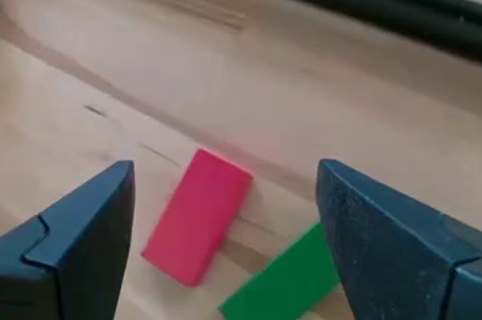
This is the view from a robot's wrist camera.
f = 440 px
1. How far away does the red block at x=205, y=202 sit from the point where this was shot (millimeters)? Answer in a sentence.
The camera is separated from the red block at x=205, y=202 by 214 millimeters.
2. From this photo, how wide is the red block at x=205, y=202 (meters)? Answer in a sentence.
The true width of the red block at x=205, y=202 is 0.03 meters.
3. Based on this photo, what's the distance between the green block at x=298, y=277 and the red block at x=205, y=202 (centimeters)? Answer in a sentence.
The real-world distance between the green block at x=298, y=277 and the red block at x=205, y=202 is approximately 5 centimeters.
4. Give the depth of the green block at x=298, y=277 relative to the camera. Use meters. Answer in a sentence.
The green block at x=298, y=277 has a depth from the camera of 0.19 meters.
